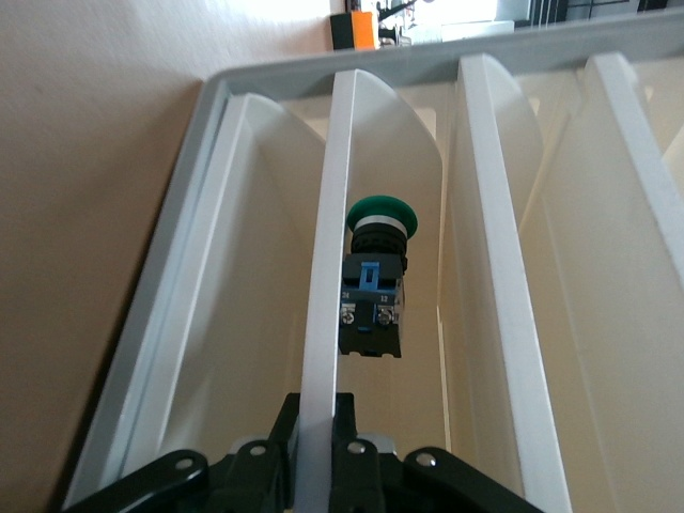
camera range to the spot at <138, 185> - 7.3 in
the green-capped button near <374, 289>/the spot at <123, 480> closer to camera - the spot at <123, 480>
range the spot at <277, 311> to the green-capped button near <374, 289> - 4.9 in
